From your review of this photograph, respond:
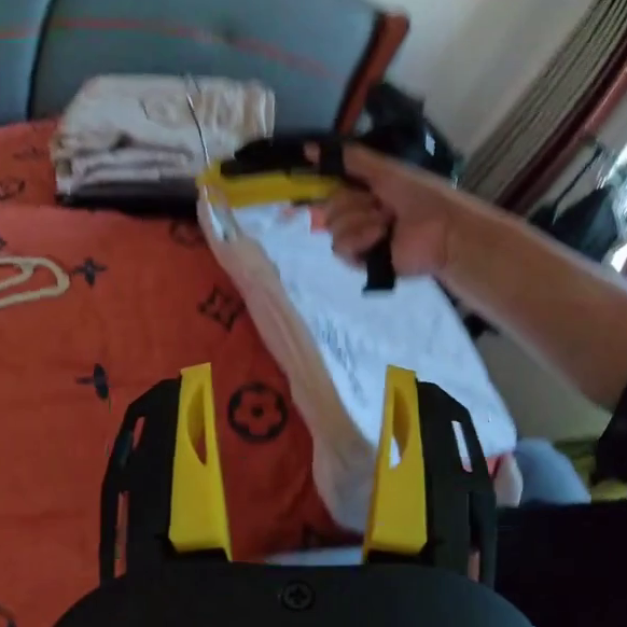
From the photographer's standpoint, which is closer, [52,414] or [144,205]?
[52,414]

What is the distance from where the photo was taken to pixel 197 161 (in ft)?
1.649

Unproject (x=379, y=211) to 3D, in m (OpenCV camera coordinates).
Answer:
(0.054, -0.083, 0.239)

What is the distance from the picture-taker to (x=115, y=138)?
1.313 feet

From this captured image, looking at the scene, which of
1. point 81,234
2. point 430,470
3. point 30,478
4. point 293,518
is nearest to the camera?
point 430,470

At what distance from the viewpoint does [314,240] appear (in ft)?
2.148

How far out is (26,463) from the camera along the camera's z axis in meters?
0.191

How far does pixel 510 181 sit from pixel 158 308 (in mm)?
1915

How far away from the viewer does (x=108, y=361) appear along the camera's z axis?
312mm

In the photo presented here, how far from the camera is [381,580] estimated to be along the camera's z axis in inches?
1.64

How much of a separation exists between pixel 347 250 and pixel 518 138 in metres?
1.914

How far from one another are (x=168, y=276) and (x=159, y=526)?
0.446m

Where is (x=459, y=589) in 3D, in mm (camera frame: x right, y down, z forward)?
(31, 52, 39)

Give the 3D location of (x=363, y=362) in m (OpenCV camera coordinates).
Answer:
(0.084, 0.080, 0.498)

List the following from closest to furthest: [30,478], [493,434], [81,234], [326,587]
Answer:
[326,587]
[30,478]
[81,234]
[493,434]

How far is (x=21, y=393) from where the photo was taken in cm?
23.0

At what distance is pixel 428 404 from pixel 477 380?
636mm

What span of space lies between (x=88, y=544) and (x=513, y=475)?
70.4 centimetres

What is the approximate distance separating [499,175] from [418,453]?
2017mm

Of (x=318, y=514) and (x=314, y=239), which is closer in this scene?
(x=318, y=514)

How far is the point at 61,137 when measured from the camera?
361 mm

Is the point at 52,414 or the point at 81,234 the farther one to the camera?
the point at 81,234

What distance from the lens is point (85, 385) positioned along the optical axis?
0.917 feet
